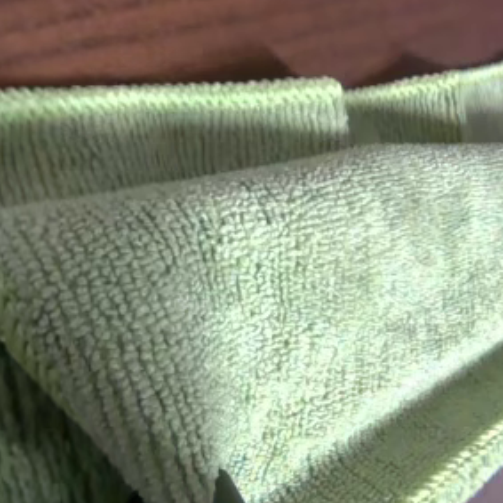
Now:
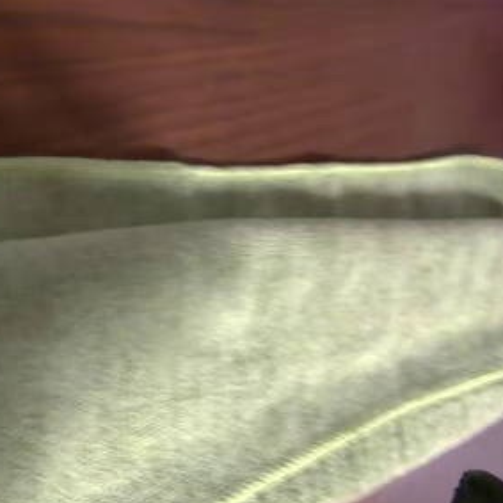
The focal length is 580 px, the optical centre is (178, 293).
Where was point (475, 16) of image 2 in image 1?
out of view
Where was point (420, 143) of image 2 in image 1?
[485, 43]
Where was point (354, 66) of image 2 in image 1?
out of view
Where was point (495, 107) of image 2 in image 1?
out of view
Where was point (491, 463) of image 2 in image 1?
out of view
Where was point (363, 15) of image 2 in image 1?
out of view
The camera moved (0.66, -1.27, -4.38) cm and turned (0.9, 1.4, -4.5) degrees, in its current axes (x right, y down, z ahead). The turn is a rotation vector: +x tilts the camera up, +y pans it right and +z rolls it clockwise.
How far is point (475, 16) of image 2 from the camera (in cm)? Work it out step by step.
Same point in image 1: out of view, so can't triangulate
Depth by eye ~ 30.2 cm
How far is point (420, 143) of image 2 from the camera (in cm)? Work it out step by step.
Same point in image 1: (485, 43)
Lens distortion: small
With the camera's turn undone = (485, 43) rotated by (-0.9, -1.4, 4.5) degrees = (483, 81)
Disparity in x = 483 - 420 = 63 px
Pixels from centre = 483 - 178 = 305 px
Depth = (focal length * move right - pixels from centre * move ahead) / disparity = (580 * 0.66 - 305 * (-4.38)) / 63 = (382.8 - (-1335.9)) / 63 = 1718.7 / 63 = 27.3 cm
